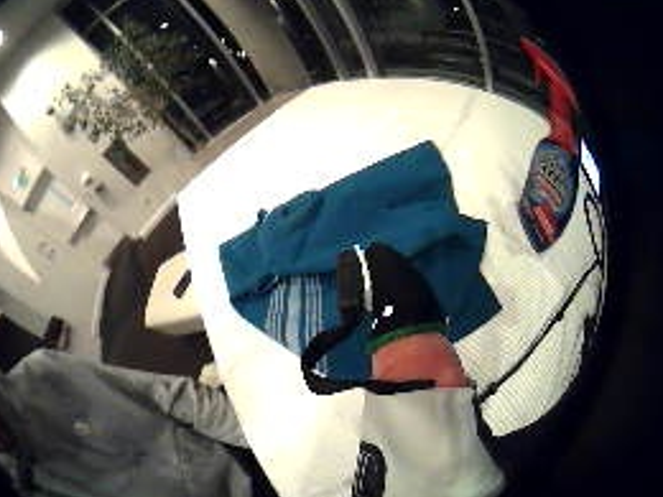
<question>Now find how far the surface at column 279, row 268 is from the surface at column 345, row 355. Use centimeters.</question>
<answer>13.2</answer>
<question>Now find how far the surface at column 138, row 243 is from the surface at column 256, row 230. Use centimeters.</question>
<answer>307.2</answer>
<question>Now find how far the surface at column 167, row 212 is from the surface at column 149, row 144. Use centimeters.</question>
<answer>106.4</answer>
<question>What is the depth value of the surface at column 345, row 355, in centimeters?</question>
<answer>20.3</answer>
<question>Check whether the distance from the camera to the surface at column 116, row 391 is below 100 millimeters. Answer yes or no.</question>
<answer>no</answer>
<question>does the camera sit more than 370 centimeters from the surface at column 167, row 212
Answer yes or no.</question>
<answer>no</answer>
